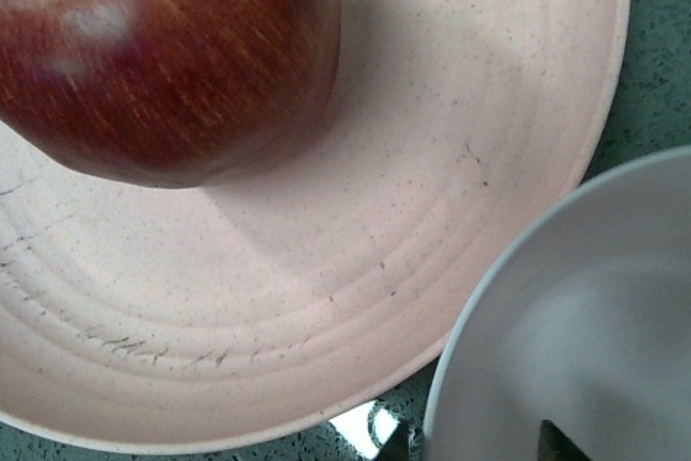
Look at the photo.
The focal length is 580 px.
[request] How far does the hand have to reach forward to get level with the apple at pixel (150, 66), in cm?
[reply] 3.0
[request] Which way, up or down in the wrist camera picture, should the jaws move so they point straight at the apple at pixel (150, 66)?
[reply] up
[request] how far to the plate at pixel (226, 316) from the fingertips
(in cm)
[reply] 8.9
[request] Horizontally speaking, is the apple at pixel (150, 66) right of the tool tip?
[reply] no
